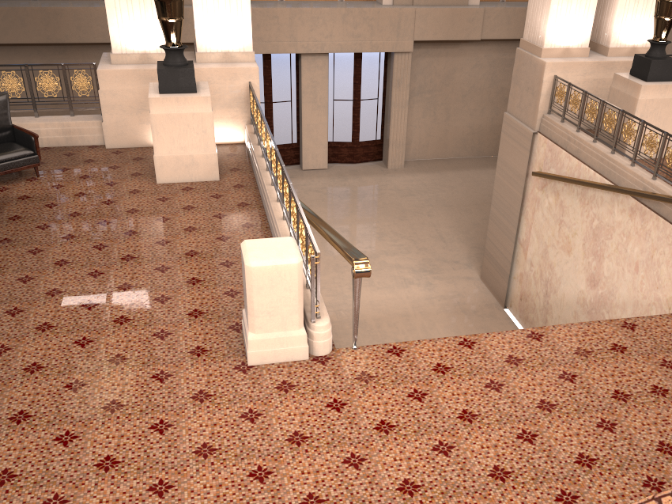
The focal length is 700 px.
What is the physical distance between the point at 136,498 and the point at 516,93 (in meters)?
8.77

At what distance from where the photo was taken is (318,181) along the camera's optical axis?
54.3 ft

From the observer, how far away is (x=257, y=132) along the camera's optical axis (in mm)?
8598

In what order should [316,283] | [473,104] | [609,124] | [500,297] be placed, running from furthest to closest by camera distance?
[473,104], [500,297], [609,124], [316,283]

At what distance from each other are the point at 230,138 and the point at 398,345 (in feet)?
16.5

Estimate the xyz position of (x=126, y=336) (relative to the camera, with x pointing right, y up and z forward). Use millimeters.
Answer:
(-1581, -642, 5294)

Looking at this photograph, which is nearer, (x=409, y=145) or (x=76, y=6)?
(x=76, y=6)

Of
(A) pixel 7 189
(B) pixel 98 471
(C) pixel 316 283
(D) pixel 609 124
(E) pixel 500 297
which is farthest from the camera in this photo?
(E) pixel 500 297

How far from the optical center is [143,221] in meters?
7.17

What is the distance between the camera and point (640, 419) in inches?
177

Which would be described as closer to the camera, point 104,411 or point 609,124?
point 104,411

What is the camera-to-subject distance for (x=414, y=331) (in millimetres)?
10867

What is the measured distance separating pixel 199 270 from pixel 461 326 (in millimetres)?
5822

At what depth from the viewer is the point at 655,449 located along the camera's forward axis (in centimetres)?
423

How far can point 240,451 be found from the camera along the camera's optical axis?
4183 millimetres

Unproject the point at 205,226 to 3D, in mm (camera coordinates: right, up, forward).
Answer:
(-1299, 247, 7081)

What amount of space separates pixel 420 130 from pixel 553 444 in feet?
46.4

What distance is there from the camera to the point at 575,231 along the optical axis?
9295 millimetres

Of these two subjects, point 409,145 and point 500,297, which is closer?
point 500,297

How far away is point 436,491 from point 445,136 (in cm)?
1487

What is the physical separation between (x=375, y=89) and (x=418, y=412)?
43.8ft

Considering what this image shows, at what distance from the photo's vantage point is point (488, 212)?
1513 centimetres

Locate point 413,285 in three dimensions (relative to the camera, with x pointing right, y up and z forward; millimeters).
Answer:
(1354, -584, 12192)
